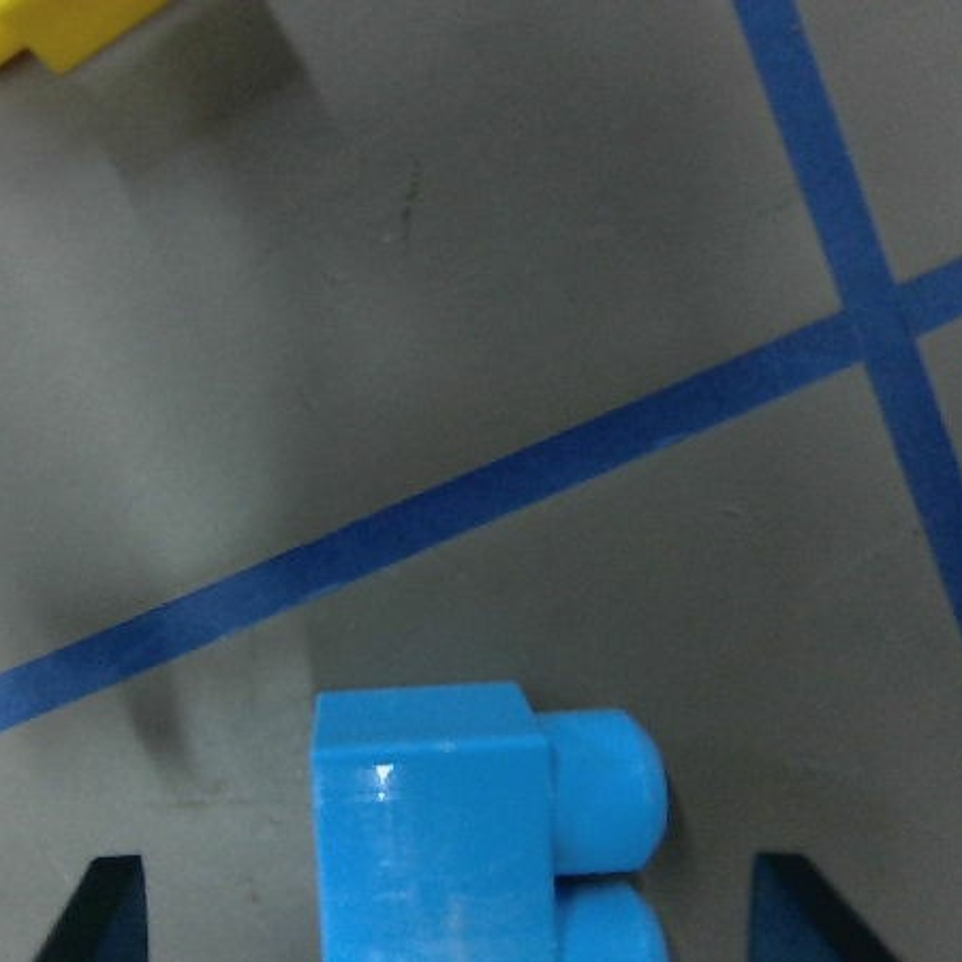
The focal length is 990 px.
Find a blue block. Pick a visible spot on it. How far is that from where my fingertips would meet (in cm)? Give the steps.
Where the fingertips would meet: at (454, 872), depth ~ 16.0 cm
Blue block: at (464, 802), depth ~ 15.4 cm
Forward = object depth - fingertip depth = 15.4 - 16.0 = -0.6 cm
Right of the fingertips ~ 0.1 cm
Down from the fingertips ~ -1.3 cm
Total distance = sqrt(forward**2 + right**2 + down**2) = sqrt((-0.6)**2 + 0.1**2 + (-1.3)**2) = 1.4 cm
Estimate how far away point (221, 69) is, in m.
0.169
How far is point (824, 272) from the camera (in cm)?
17.5
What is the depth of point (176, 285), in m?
0.173
